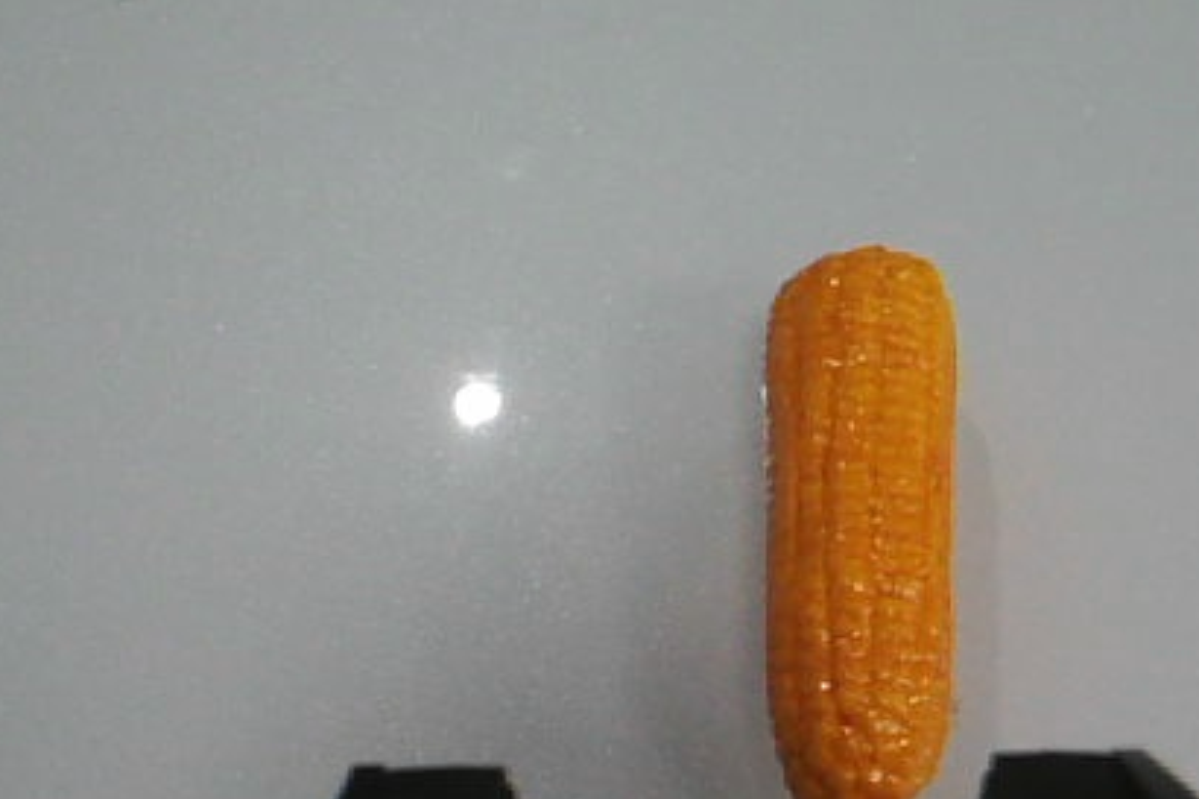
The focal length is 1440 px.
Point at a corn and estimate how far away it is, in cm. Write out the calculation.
Location: (861, 332)
Edges: (770, 551), (948, 551)
Span in pixels = 948 − 770 = 178 px
Physical span ≈ 3.7 cm
Distance = focal length × physical span ÷ span in pixels = 1440 × 3.7 ÷ 178 = 29.9 cm
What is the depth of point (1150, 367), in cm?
36.0
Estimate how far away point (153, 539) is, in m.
0.349
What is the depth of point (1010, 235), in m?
0.381
